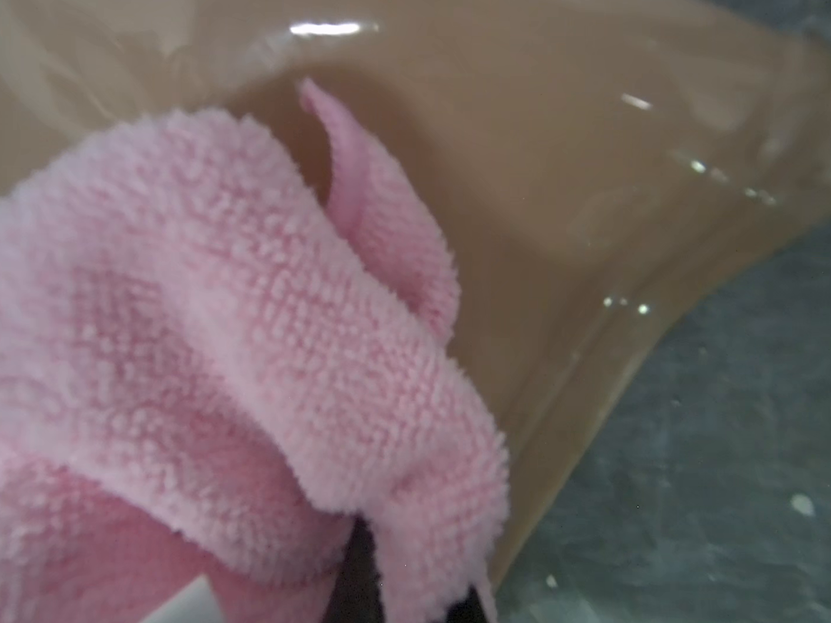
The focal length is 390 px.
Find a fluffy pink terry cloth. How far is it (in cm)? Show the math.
Pixel: (194, 386)
Edges: (214, 110), (214, 588)
Span in the image = 588 − 110 = 478 px
Real span ≈ 7.6 cm
Distance = focal length × real span ÷ span in the image = 390 × 7.6 ÷ 478 = 6.2 cm
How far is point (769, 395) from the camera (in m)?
0.086
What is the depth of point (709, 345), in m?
0.088
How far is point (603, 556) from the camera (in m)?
0.098
